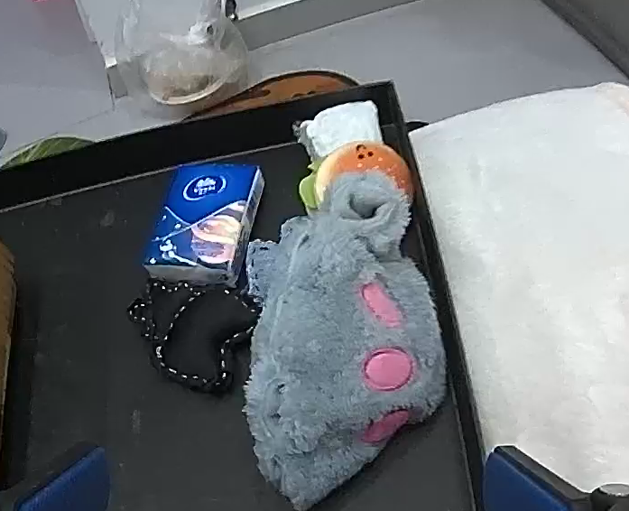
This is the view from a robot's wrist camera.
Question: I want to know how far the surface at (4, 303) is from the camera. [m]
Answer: 0.331 m or so.

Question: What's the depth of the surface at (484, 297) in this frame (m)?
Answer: The camera is 0.310 m from the surface at (484, 297).

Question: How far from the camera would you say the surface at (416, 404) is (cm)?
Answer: Approximately 26.8 cm.

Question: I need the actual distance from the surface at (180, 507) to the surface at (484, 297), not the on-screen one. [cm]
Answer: approx 17.0 cm

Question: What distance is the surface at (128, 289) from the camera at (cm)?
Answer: Depth: 36.1 cm.

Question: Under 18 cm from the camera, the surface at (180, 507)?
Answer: No

